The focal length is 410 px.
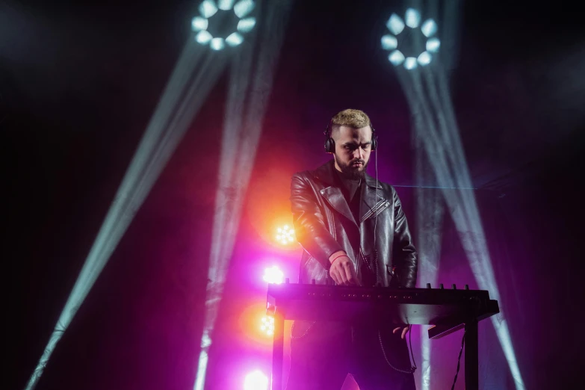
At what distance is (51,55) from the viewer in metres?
3.61

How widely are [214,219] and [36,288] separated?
185 centimetres

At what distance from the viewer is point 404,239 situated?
2.36 m

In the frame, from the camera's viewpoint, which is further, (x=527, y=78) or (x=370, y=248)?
(x=527, y=78)

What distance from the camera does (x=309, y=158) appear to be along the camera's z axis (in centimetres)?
487

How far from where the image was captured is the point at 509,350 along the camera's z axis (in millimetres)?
4414

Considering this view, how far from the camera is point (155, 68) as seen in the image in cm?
385

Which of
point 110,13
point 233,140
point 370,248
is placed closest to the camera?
point 370,248

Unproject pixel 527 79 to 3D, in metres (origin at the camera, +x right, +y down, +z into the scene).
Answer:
(2.06, -1.01, 3.60)

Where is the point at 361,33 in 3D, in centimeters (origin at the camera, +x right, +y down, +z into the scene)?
(60, -139, 356)

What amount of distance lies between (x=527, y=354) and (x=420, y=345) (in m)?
1.12

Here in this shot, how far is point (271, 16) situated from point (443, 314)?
2.91 meters

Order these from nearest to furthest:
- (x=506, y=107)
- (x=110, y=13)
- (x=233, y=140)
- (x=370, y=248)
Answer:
1. (x=370, y=248)
2. (x=110, y=13)
3. (x=506, y=107)
4. (x=233, y=140)

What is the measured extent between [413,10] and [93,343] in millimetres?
4216

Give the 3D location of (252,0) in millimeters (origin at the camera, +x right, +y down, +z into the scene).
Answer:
(-347, -1676, 3537)

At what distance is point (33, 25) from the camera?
3.32m

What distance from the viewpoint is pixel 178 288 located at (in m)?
4.34

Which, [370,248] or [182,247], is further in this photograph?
[182,247]

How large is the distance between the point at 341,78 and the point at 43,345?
379cm

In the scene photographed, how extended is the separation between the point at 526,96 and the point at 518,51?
1.74 feet

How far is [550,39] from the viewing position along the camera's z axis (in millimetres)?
3258

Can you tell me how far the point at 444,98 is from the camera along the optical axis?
405 centimetres

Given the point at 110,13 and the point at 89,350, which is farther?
the point at 89,350
